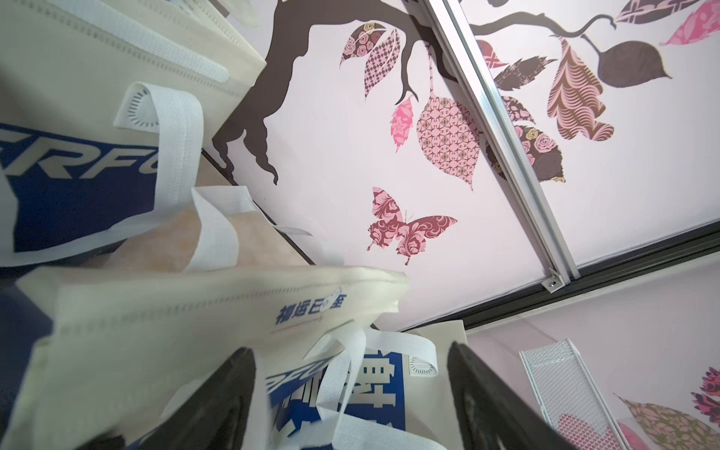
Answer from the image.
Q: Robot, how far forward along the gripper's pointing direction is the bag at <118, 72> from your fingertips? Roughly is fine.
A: 4 inches.
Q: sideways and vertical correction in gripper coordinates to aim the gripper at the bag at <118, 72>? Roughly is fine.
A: Left by 5 inches, up by 4 inches.
